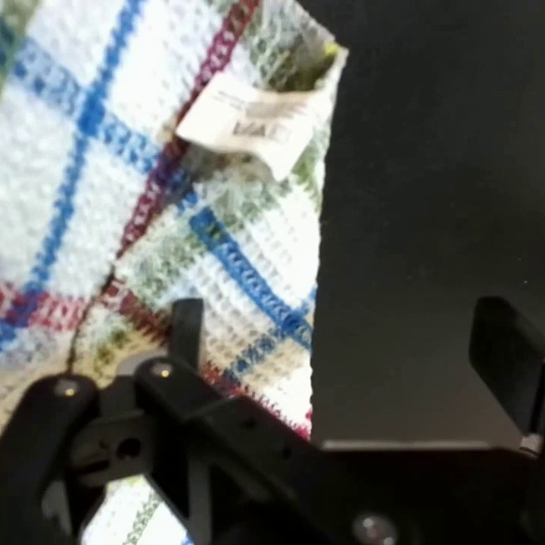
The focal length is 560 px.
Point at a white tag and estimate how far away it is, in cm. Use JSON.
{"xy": [252, 125], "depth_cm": 14.1}
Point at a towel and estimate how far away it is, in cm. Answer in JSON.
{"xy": [3, 151], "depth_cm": 10.6}
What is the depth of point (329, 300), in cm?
21.4
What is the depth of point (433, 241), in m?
0.252
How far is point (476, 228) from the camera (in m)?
0.276
